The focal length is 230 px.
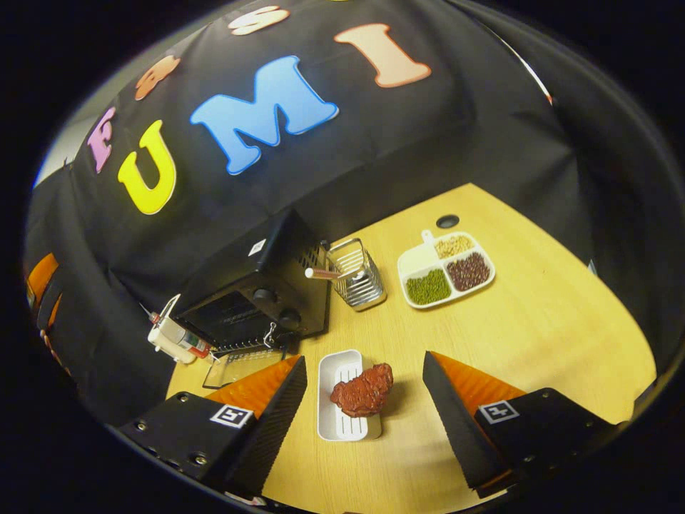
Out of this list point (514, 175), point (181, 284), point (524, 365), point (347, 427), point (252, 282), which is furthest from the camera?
point (181, 284)

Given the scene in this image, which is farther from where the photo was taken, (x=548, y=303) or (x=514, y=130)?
(x=514, y=130)

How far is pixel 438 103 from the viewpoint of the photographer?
1.366ft

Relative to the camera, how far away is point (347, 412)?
201mm

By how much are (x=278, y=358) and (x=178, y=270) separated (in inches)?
23.08

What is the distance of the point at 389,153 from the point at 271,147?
302 millimetres

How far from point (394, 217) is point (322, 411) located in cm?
53.4

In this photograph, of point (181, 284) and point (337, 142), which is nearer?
point (337, 142)

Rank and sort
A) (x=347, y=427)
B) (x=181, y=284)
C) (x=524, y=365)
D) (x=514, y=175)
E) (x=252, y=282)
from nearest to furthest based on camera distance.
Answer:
(x=524, y=365), (x=347, y=427), (x=252, y=282), (x=514, y=175), (x=181, y=284)

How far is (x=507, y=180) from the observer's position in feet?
1.565

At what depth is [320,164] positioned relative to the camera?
1.757ft

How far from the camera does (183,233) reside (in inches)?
24.85

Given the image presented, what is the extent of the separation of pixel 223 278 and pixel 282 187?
0.330 m

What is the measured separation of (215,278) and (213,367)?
0.342m

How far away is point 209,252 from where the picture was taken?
67.9cm

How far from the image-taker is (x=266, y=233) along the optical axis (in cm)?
42.4

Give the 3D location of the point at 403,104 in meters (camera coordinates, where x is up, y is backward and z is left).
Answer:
(0.431, -0.432, -0.140)

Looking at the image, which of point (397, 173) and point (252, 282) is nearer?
point (252, 282)

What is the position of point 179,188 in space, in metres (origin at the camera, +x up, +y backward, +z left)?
(0.242, -0.545, 0.510)

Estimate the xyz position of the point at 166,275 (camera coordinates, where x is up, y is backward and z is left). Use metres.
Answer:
(-0.074, -0.674, 0.669)

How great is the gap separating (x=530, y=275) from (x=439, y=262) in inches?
6.35

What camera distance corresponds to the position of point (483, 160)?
1.578 ft

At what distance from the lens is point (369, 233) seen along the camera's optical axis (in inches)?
23.45
